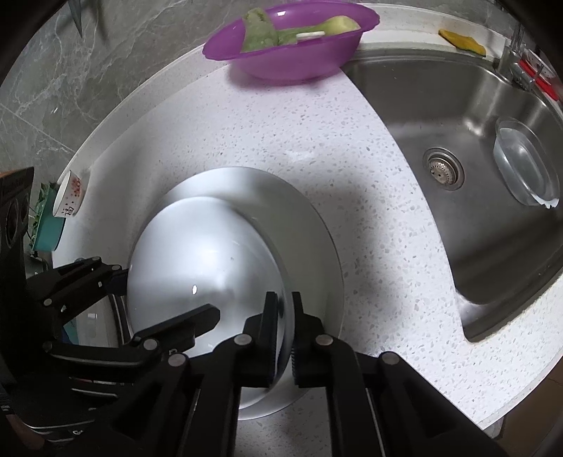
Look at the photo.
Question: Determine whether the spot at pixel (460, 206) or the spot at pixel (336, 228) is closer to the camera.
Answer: The spot at pixel (336, 228).

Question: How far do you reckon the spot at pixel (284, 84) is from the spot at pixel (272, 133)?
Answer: ~87 mm.

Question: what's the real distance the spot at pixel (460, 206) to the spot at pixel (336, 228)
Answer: ~377 mm.

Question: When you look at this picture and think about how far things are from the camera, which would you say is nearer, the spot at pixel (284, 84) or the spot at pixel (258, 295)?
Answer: The spot at pixel (258, 295).

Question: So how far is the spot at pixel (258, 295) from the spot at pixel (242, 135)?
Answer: ~167 mm.

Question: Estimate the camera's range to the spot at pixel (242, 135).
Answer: ~211 mm.

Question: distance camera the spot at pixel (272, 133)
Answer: ~200 mm.

